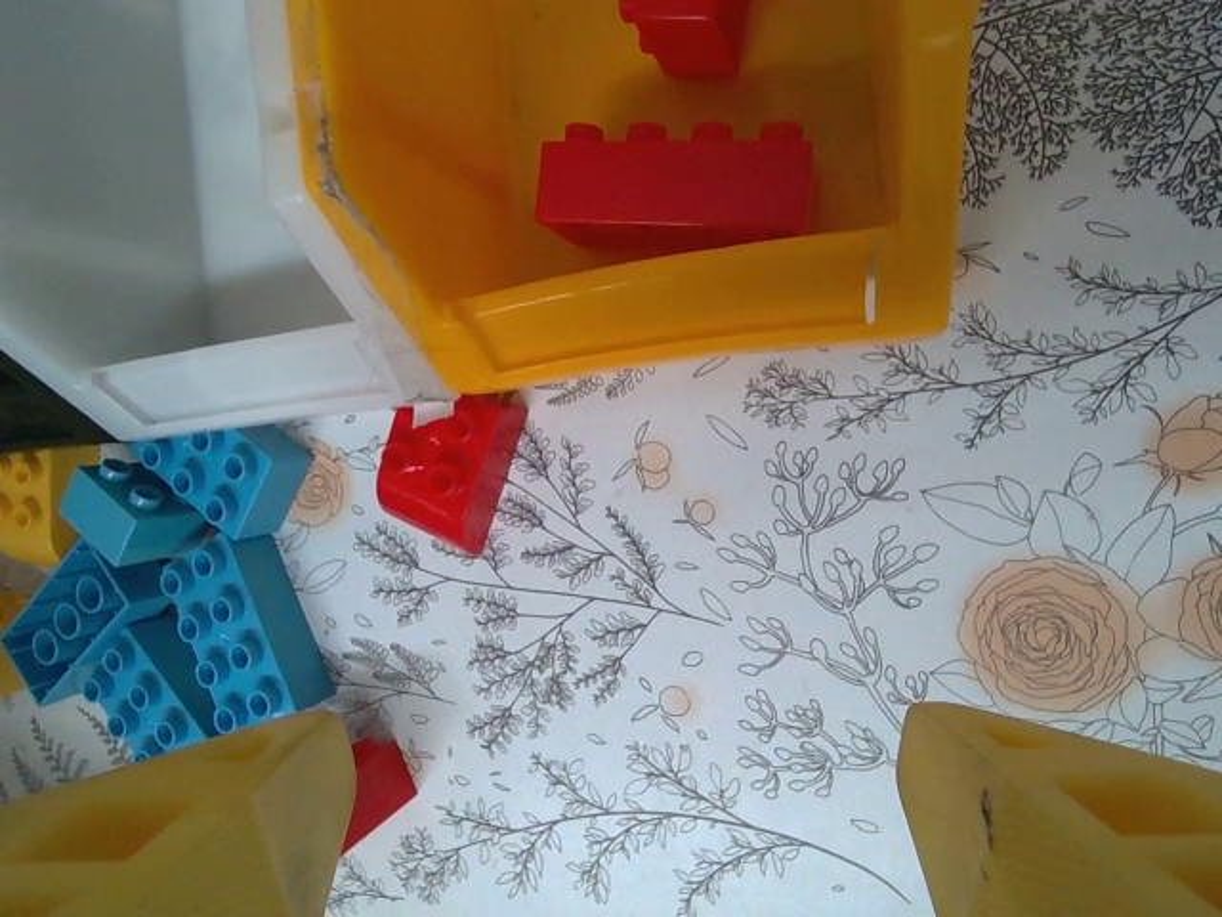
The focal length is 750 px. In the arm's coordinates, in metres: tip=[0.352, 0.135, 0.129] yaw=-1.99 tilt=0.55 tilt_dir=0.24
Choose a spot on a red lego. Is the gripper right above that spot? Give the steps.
Red lego: at (443, 469)
Spot straight below the gripper: (771, 583)
Gap right in the picture ≈ -0.086 m
Gap up in the picture ≈ 0.032 m
Picture right, in the arm's axes = (cos(yaw), sin(yaw)) = (cos(-1.99), sin(-1.99)) = (-0.407, -0.913)
Picture up, in the arm's axes = (-sin(yaw), cos(yaw)) = (0.913, -0.407)
Move = gap right * picture right + gap up * picture up = -0.086 * (-0.407, -0.913) + 0.032 * (0.913, -0.407) = (0.064, 0.065) m
Target = tip + move = (0.352, 0.135) + (0.064, 0.065) = (0.416, 0.200) m
Distance to move = sqrt(0.064^2 + 0.065^2) = 0.091 m
Lined up (within 0.02 m)? 0.091 >= 0.02, so no
